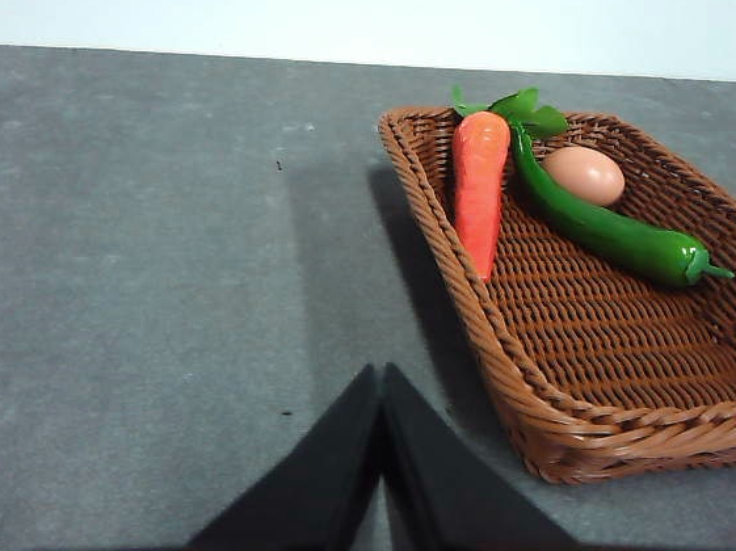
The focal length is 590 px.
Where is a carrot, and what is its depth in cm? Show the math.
Location: (480, 186)
Opposite edges: (455, 196), (501, 196)
Size in pixels = 501 - 455 = 46 px
True size ≈ 2.9 cm
Distance = focal length × true size / size in pixels = 590 × 2.9 / 46 = 37.2 cm
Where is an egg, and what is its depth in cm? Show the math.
Location: (584, 173)
Opposite edges: (554, 153), (621, 194)
Size in pixels = √((621 - 554)² + (194 - 153)²) = 79 px
True size ≈ 5.4 cm
Distance = focal length × true size / size in pixels = 590 × 5.4 / 79 = 40.3 cm
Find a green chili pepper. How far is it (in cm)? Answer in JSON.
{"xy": [600, 227], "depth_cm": 37.2}
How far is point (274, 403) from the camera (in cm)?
27.1
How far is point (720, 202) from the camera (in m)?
0.36
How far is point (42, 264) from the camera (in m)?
0.34
